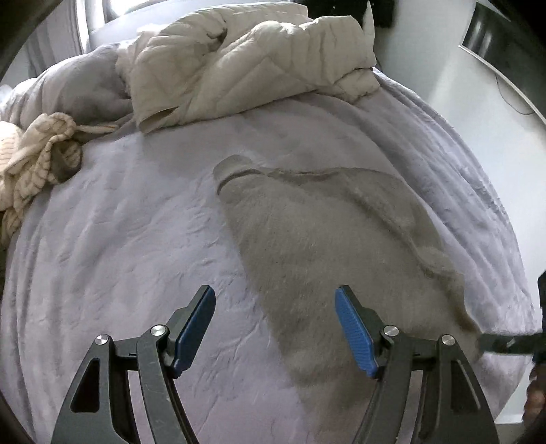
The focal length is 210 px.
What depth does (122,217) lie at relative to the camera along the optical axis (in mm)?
213

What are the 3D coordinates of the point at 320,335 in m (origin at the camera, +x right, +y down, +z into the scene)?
(0.036, 0.079, 0.145)

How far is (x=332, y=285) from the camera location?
16.4 centimetres

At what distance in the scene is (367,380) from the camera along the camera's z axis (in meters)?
0.131

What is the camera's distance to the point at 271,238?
18.3 cm

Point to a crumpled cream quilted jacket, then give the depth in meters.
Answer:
[246, 65], 0.240 meters

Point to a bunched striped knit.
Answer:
(31, 161)

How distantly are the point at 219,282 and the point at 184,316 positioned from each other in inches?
4.05

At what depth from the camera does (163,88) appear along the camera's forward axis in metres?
0.252

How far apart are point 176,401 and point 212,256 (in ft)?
0.520

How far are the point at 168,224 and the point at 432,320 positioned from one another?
11.72 inches

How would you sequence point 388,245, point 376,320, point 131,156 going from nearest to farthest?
1. point 376,320
2. point 388,245
3. point 131,156

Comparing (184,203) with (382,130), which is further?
(382,130)

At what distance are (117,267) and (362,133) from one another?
39.5 cm

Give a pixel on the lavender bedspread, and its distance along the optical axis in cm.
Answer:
(137, 239), 20.1 cm

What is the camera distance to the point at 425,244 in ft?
0.659

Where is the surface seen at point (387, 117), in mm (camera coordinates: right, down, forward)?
(215, -218, 317)

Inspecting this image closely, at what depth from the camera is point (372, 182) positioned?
23.5cm

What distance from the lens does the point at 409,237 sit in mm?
201

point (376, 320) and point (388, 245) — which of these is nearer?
point (376, 320)

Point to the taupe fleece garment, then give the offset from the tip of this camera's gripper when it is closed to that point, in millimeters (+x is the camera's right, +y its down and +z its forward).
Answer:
(328,246), offset (48, -22, 51)
